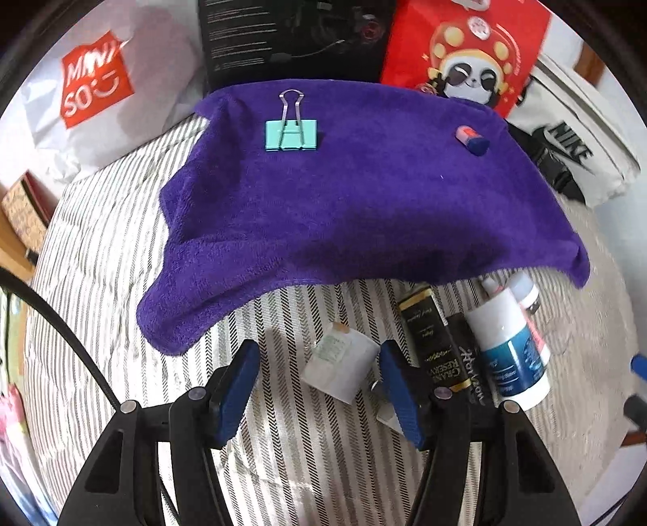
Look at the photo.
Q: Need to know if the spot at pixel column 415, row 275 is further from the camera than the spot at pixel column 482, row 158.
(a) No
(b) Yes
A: (a) No
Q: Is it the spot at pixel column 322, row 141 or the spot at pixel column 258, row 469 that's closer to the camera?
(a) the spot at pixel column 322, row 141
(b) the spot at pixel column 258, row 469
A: (b) the spot at pixel column 258, row 469
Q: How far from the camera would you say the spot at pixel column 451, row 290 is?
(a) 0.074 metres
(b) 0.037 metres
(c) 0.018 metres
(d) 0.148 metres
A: (d) 0.148 metres
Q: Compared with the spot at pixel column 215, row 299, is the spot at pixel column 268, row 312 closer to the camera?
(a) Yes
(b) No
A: (b) No
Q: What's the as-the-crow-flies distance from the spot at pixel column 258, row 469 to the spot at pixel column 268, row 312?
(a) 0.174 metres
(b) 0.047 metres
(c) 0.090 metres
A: (c) 0.090 metres
